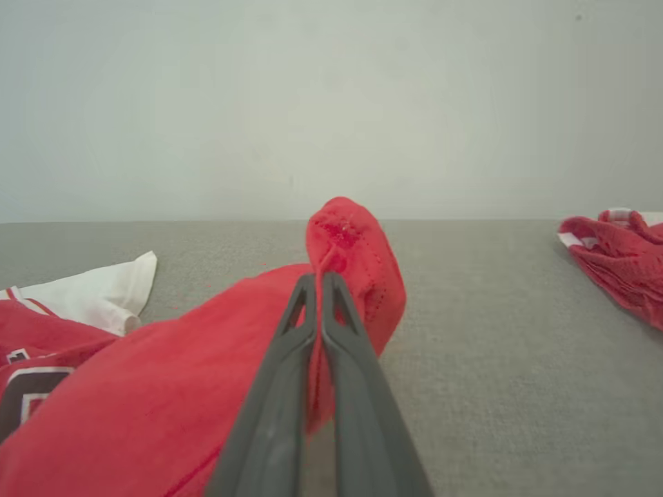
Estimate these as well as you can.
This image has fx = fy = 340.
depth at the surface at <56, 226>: 0.453 metres
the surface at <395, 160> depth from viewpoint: 0.532 metres
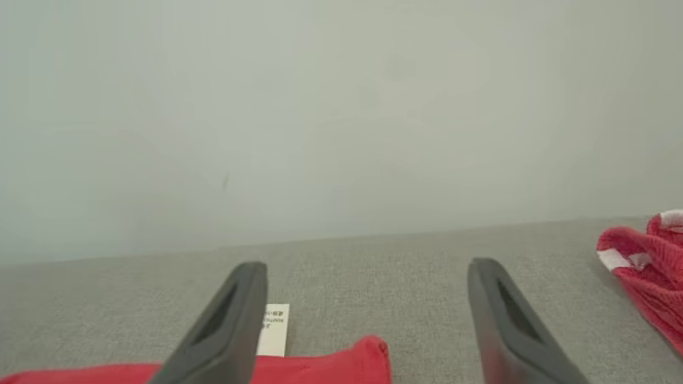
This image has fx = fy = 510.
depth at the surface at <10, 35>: 0.522 metres
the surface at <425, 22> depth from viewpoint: 0.492 metres
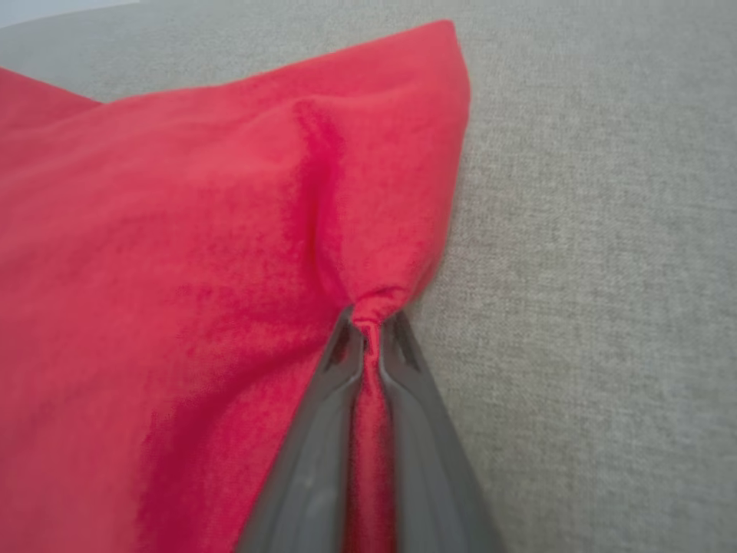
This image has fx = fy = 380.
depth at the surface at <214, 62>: 0.209 metres
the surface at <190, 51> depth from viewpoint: 0.225 metres
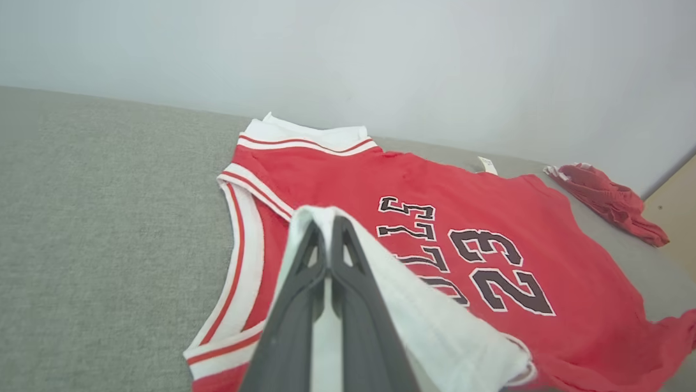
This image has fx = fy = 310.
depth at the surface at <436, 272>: 0.265 metres
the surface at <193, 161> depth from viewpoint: 0.282 metres
